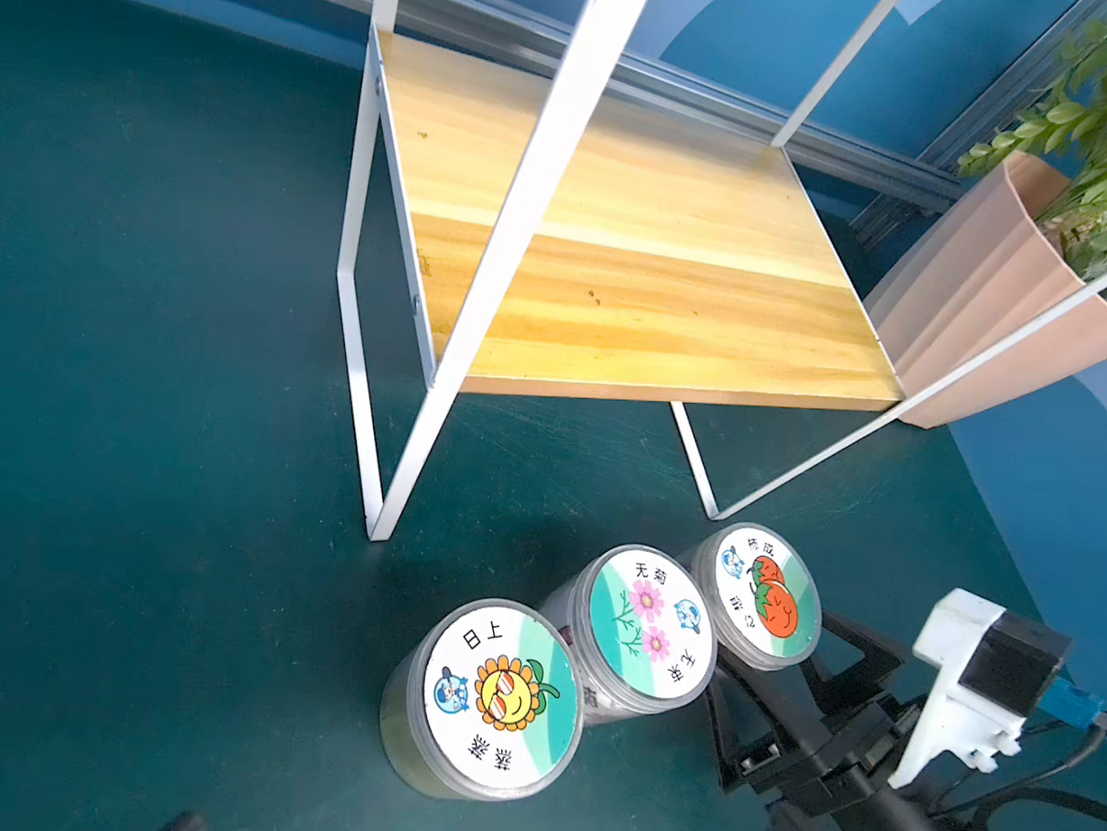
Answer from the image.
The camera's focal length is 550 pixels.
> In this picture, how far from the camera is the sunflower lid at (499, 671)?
9.8 inches or so.
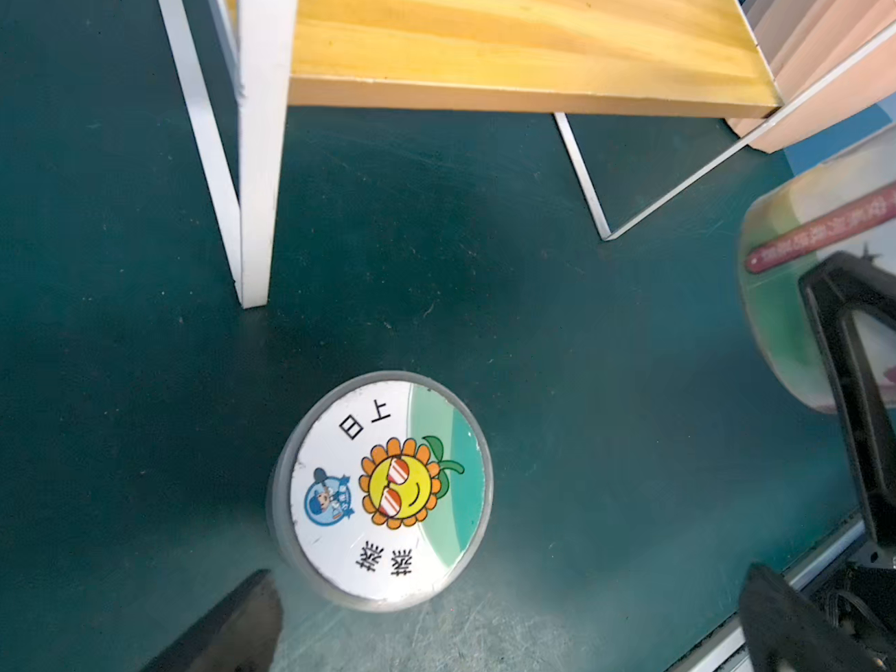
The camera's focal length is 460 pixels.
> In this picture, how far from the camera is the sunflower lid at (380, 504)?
6.6 inches or so.
